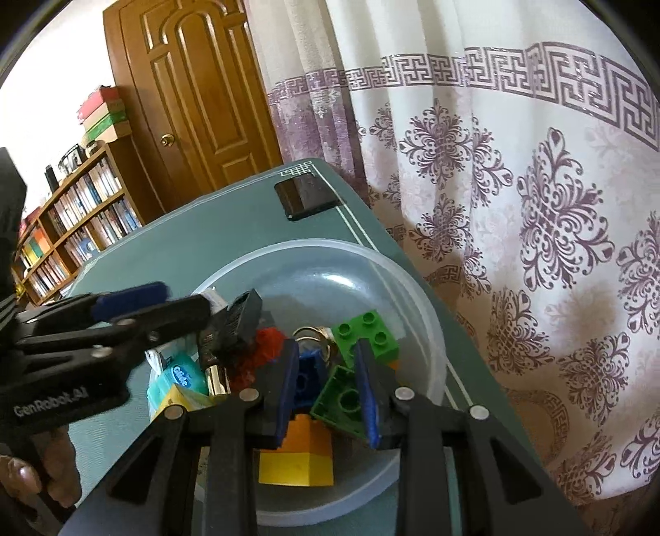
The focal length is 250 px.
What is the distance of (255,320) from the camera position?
178 mm

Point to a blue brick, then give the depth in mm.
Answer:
[307,377], 142 mm

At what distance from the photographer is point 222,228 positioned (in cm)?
39.3

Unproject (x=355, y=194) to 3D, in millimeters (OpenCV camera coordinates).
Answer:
(46, -134, 371)

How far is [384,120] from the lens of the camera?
45.0 cm

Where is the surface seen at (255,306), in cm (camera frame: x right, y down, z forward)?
(-5.5, 1.9, 19.2)

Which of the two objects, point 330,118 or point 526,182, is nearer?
point 526,182

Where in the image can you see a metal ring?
[314, 334]

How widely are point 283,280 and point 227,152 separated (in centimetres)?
120.8

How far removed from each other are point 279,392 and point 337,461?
0.09 meters

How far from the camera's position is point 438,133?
29.6 centimetres

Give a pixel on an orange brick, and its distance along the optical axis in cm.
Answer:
[307, 437], 11.6 cm

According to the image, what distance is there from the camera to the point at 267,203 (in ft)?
1.38

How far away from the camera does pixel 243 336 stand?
0.15m

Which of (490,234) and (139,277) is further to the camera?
(139,277)

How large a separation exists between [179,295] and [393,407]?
11.82 inches

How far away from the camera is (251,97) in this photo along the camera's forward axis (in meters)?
0.98

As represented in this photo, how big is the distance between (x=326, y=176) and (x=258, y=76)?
98.6cm

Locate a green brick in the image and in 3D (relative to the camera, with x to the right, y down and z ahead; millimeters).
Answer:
(342, 400), at (9, 62, 123)

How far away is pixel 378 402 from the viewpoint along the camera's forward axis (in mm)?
76

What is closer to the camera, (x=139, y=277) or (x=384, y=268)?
(x=384, y=268)
